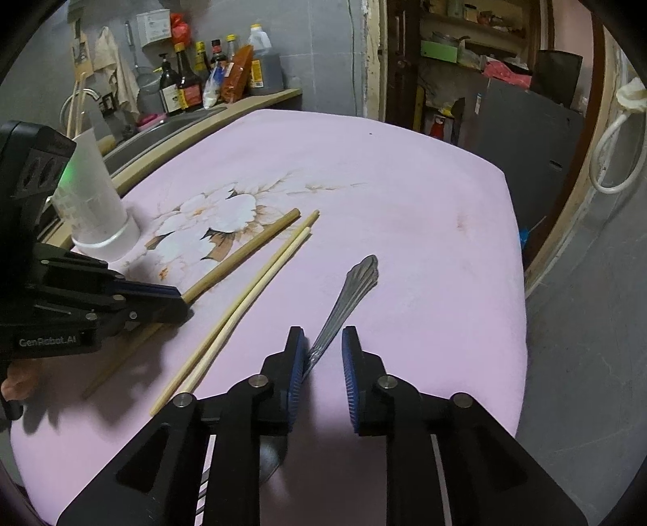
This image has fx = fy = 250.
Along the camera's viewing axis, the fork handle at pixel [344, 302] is 14.3 cm out.
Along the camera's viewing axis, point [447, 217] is 18.7 cm out.
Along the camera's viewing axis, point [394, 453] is 4.8 cm out.
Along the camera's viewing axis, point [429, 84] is 128.6 cm out.
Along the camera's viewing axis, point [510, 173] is 77.8 cm out.
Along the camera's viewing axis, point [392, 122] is 74.3 cm out.
